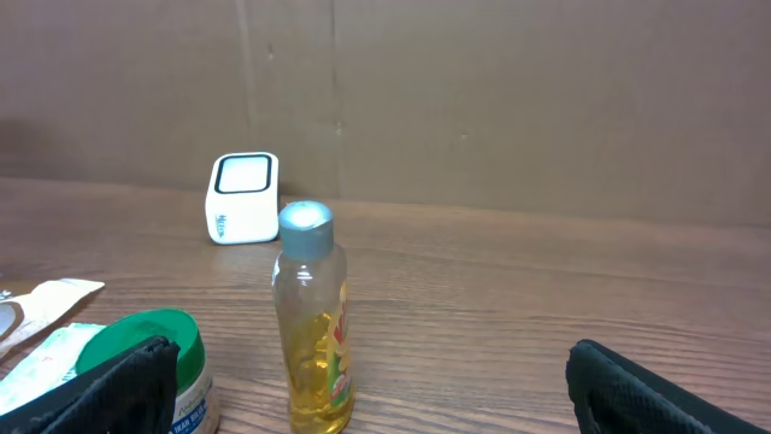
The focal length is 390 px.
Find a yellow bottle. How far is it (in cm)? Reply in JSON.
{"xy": [311, 267], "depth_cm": 22.5}
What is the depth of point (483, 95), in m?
0.555
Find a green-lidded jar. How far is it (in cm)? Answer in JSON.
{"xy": [170, 323], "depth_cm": 25.4}
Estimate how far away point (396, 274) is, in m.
0.454
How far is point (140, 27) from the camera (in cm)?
59.9
